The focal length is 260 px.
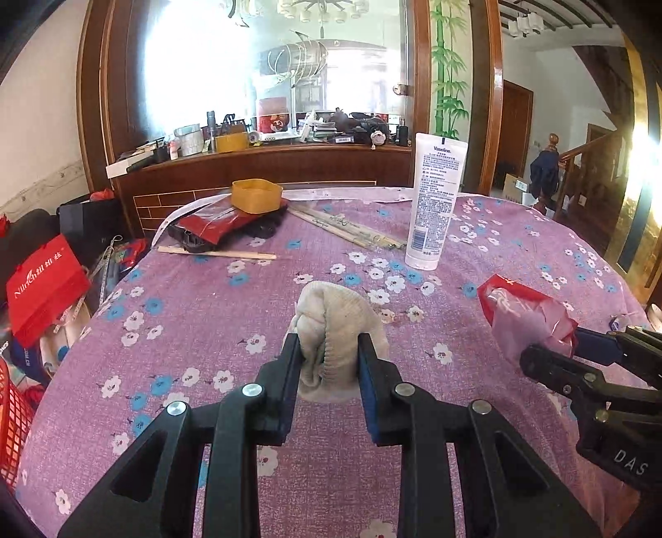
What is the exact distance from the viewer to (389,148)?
0.646 m

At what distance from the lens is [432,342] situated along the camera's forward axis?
20.7 centimetres

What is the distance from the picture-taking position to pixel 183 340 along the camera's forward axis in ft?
0.673

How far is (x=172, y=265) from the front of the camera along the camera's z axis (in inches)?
11.82

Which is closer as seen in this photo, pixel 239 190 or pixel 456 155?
pixel 456 155

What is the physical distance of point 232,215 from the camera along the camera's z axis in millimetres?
322

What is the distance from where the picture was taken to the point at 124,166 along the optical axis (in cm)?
66.8

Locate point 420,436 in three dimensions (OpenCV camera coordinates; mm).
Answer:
(25, 43, 56)

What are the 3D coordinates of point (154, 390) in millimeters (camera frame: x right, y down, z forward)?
(-144, 95, 158)

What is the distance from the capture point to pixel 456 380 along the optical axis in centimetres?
17.3

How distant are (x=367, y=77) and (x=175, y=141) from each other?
2.298ft

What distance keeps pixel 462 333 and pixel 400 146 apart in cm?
63.1

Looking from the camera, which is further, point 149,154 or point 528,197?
point 528,197

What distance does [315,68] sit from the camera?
2.128 ft

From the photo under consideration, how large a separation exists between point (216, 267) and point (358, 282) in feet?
0.585

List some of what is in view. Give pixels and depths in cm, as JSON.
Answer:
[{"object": "red packet", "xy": [211, 221], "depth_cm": 30.6}, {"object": "yellow tub", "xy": [257, 194], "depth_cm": 33.1}, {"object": "crumpled off-white wad", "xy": [331, 326], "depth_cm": 10.8}, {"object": "wrapper", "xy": [526, 314], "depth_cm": 11.1}, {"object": "round table", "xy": [190, 314], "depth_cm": 23.3}, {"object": "white lotion tube", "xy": [435, 203], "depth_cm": 25.8}]

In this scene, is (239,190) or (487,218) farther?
(487,218)

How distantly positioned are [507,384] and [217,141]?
860mm
